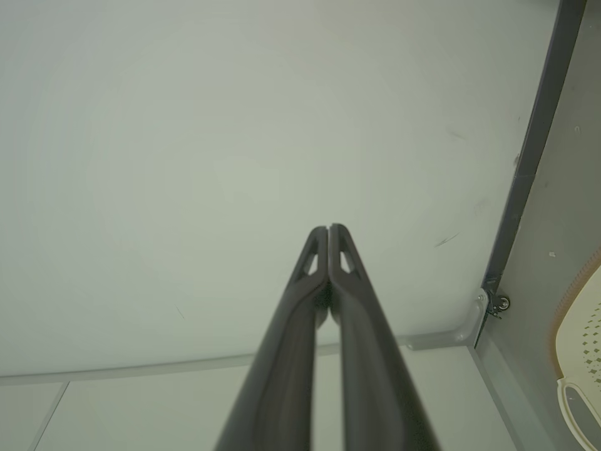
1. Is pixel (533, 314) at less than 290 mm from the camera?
nope
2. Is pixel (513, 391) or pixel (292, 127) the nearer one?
pixel (292, 127)
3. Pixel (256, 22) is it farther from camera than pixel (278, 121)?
nope
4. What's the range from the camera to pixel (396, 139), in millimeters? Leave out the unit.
558
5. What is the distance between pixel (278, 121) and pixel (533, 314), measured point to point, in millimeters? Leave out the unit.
679
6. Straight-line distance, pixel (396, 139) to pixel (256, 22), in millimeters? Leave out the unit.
297
